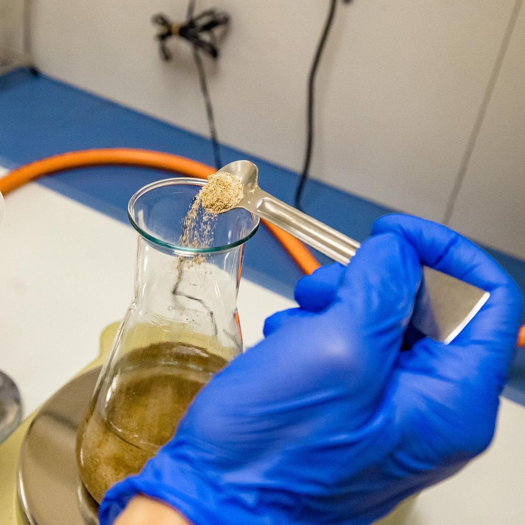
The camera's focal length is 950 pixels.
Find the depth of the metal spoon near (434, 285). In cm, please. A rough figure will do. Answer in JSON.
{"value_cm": 42}
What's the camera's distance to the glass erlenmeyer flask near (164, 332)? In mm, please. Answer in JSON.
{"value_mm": 461}
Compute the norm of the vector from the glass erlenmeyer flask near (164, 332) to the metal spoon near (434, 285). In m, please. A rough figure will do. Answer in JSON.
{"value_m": 0.13}
